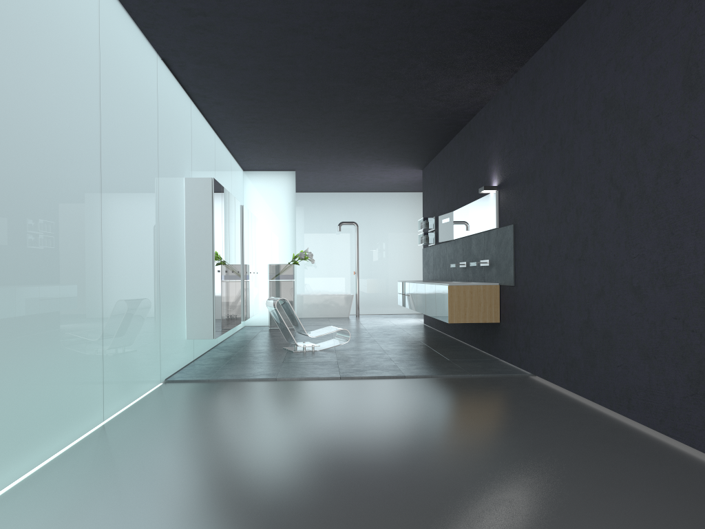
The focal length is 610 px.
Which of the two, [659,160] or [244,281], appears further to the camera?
[244,281]

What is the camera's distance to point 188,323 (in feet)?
27.4

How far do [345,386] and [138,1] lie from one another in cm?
438

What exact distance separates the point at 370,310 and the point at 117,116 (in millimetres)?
13748

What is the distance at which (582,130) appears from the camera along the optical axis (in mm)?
5892

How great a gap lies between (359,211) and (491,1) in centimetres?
1312

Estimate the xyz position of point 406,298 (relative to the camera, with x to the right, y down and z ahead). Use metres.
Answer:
(1.13, 0.43, 12.74)

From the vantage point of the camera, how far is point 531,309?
24.1ft

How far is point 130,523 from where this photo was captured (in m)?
3.05

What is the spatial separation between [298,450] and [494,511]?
1606 mm

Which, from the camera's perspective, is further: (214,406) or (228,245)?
(228,245)

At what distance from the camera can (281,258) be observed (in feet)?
48.8

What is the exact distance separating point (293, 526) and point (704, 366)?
2.90 meters

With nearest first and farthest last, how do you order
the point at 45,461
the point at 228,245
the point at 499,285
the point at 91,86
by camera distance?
1. the point at 45,461
2. the point at 91,86
3. the point at 499,285
4. the point at 228,245

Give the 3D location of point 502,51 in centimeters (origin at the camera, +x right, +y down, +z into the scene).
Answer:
(174, -262, 706)

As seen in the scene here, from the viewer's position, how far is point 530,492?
135 inches

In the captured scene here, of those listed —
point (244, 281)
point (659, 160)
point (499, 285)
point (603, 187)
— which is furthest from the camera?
point (244, 281)

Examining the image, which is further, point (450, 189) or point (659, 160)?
point (450, 189)

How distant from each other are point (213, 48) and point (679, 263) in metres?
5.28

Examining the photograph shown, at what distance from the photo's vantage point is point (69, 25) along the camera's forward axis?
178 inches

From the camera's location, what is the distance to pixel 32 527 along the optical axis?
3.01 metres

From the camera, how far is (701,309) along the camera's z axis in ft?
13.3

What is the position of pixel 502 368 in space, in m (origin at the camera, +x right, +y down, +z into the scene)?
(1.94, 1.17, 7.88)
